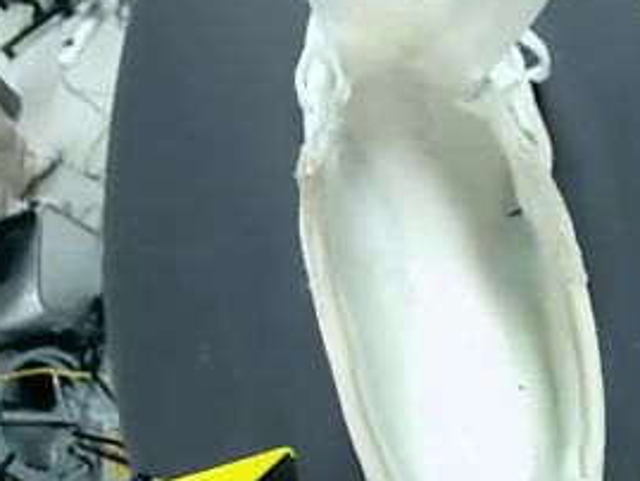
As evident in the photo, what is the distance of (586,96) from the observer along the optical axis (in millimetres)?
229

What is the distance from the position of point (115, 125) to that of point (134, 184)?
54 mm

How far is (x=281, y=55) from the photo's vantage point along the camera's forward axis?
0.285m

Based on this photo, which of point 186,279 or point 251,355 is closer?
point 251,355

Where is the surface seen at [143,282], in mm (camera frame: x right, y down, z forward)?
(-97, 20, 262)

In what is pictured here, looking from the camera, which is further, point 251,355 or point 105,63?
point 105,63

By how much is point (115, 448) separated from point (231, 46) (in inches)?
34.33

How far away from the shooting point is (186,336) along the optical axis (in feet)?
0.803

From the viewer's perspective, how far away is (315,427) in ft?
0.702

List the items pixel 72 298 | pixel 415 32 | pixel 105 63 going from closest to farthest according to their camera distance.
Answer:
pixel 415 32, pixel 72 298, pixel 105 63

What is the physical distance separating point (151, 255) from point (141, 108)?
10.1cm

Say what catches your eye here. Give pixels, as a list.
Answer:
- white shoe (446,294)

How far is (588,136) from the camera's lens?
22.1cm

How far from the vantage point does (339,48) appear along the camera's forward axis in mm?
145

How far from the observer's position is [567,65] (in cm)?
23.7

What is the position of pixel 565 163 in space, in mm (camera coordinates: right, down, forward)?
(116, -39, 220)

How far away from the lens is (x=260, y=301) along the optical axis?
0.239 m

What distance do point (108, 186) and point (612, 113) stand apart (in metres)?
0.290
